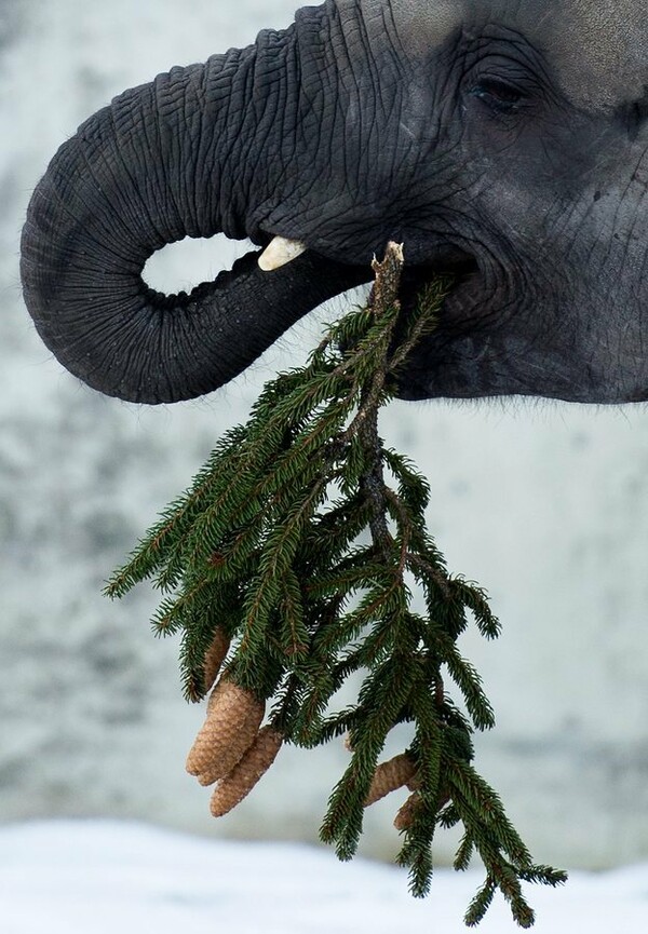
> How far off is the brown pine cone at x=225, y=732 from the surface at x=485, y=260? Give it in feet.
About 2.0 feet
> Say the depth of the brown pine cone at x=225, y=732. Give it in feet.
About 8.5 feet
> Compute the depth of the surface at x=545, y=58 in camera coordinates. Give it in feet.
About 8.6 feet
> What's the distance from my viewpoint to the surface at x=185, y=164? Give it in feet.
About 8.7 feet
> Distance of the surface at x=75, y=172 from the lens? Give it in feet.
About 8.7 feet
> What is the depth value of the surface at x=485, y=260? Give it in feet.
About 9.0 feet
